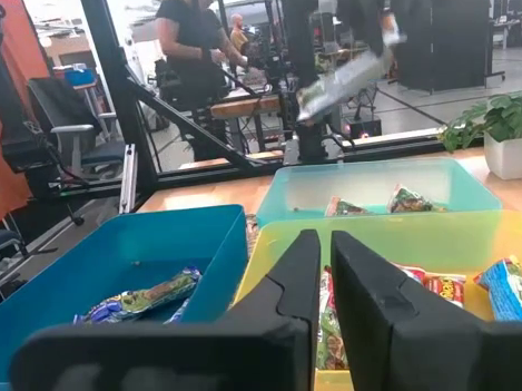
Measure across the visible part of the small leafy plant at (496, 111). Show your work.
True span ≈ 6.8 cm
Edges: (492, 96), (504, 140)
Apparent span = sqrt((504 - 492)^2 + (140 - 96)^2) = 46 px
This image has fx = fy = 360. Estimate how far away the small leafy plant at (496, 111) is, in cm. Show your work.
Distance from the camera = focal length * true span / apparent span = 360 * 6.8 / 46 = 53.2 cm
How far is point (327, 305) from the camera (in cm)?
29.9
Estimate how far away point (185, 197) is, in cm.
71.8
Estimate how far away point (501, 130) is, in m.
0.53
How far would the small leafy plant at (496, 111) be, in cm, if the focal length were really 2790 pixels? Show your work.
Distance from the camera = focal length * true span / apparent span = 2790 * 6.8 / 46 = 412.4 cm
